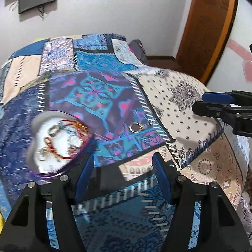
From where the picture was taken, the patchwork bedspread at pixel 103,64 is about 485 mm away.
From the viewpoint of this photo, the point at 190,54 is 1513 mm away.
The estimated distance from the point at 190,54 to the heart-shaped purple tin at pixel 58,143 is 2167 mm.
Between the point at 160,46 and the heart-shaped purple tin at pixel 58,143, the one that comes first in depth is the heart-shaped purple tin at pixel 58,143.
